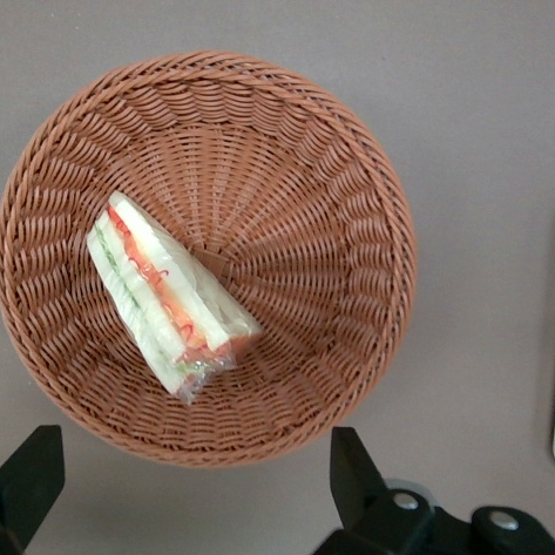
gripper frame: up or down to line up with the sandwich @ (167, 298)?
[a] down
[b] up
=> b
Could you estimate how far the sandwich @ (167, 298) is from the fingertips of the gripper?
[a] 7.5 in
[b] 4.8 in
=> b
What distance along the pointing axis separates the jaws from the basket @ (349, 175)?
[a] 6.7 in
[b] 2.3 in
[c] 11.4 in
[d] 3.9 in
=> a
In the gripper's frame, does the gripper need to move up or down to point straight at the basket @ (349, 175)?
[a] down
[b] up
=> b
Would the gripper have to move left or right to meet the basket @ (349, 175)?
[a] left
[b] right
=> b
